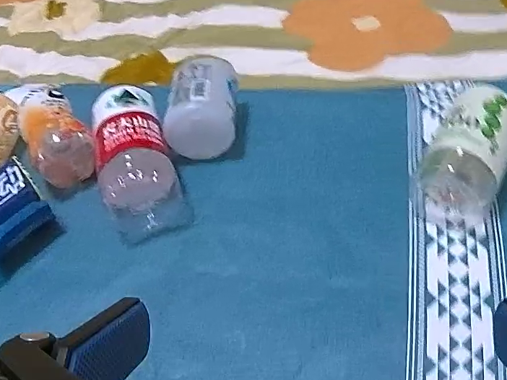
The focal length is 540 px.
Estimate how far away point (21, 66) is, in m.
0.906
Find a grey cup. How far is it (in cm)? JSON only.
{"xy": [205, 108], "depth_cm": 42.2}
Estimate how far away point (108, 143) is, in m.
0.393
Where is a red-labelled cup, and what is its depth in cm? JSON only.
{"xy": [136, 166], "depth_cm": 38.3}
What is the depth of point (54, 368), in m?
0.076
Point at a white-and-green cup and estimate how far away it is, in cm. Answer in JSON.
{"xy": [469, 151], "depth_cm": 36.5}
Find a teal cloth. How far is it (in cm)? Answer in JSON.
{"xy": [295, 238], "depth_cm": 39.8}
